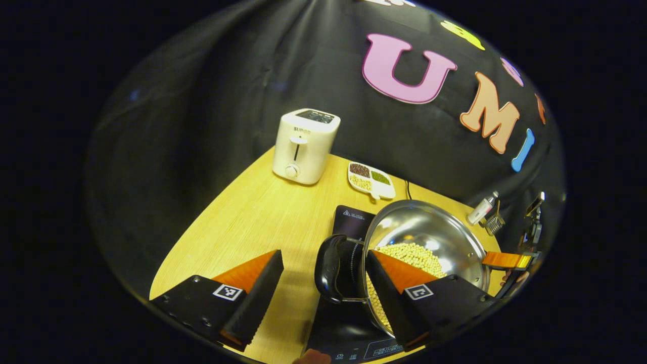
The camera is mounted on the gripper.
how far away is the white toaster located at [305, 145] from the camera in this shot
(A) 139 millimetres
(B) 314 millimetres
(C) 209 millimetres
B
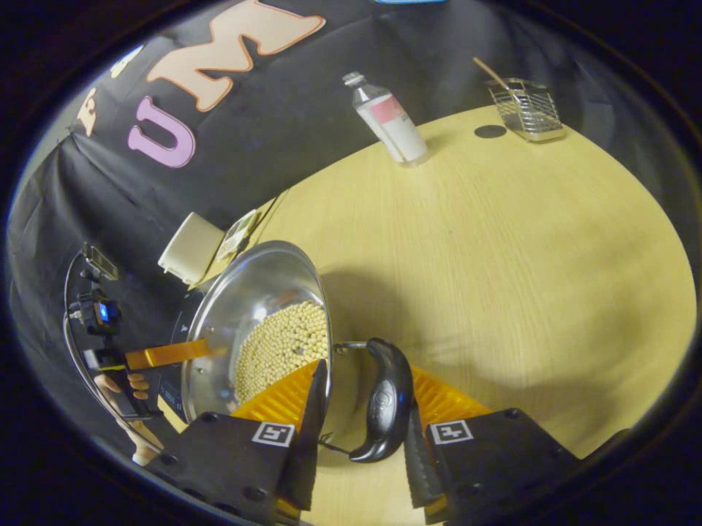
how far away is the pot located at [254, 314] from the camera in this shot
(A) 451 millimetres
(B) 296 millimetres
B
